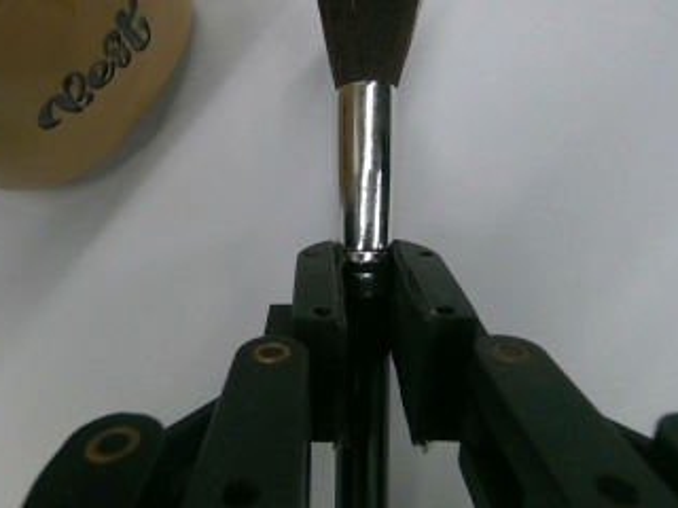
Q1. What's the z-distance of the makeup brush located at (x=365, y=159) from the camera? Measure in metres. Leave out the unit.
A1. 0.084

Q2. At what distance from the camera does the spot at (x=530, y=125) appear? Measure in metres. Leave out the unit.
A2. 0.131

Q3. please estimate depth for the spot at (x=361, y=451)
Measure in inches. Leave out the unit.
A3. 3.4

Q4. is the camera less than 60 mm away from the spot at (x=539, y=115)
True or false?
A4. false

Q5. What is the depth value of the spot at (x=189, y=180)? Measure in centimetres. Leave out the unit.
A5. 12.7

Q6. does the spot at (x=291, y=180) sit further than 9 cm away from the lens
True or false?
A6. true

